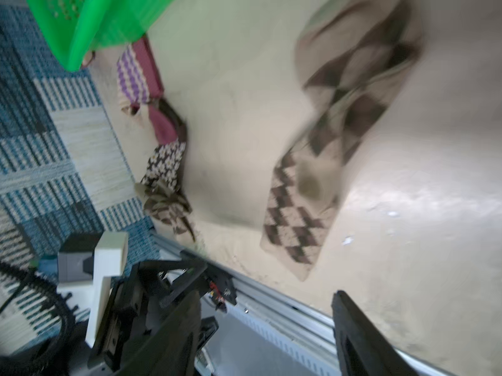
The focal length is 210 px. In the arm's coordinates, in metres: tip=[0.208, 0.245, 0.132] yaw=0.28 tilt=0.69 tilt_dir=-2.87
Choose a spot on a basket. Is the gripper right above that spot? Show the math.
Basket: at (82, 26)
Spot straight below the gripper: (360, 198)
Gap right in the image ≈ -0.224 m
Gap up in the image ≈ 0.122 m
Image right, in the arm's axes = (cos(yaw), sin(yaw)) = (cos(0.28), sin(0.28)) = (0.961, 0.276)
Image up, in the arm's axes = (-sin(yaw), cos(yaw)) = (-0.276, 0.961)
Move = gap right × image right + gap up × image up = -0.224 × (0.961, 0.276) + 0.122 × (-0.276, 0.961) = (-0.249, 0.055) m
Goal = tip + move = (0.208, 0.245) + (-0.249, 0.055) = (-0.041, 0.300) m
Length of the move = √((-0.249)² + 0.055²) = 0.255 m
Lined up (within 0.02 m)? 0.255 ≥ 0.02, so no
